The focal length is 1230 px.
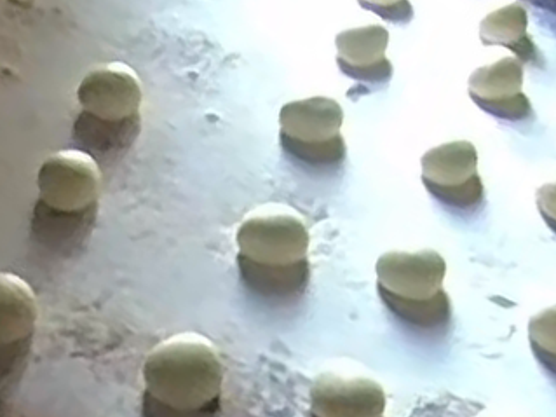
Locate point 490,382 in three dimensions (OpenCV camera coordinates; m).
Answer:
(0.097, 0.079, 0.567)

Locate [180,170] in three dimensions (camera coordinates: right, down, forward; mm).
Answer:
(-52, -21, 657)

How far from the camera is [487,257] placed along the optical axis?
0.626 metres

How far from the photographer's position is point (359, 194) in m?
0.652

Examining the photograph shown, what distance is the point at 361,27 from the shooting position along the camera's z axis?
74.4 cm

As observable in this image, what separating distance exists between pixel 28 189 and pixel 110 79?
0.285 ft

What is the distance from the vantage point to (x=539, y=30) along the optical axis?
77.5 cm

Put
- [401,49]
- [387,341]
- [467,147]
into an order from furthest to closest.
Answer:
[401,49], [467,147], [387,341]

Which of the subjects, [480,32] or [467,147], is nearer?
[467,147]

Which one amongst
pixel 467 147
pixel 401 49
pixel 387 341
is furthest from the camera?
pixel 401 49

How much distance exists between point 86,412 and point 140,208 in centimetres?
13.3

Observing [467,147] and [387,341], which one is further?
[467,147]

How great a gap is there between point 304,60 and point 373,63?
41mm

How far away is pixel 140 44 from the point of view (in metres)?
0.746

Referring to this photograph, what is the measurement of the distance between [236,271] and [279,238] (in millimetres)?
27

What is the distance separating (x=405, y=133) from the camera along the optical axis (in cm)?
68.8

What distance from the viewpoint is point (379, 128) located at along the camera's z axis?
27.23 inches

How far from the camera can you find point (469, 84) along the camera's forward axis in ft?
2.393

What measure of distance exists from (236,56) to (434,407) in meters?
0.271

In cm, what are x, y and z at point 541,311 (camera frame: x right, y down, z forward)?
(12.5, 4.9, 59.0)

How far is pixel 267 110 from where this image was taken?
2.274 ft

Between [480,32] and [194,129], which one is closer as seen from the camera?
[194,129]

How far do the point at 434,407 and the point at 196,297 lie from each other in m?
0.124
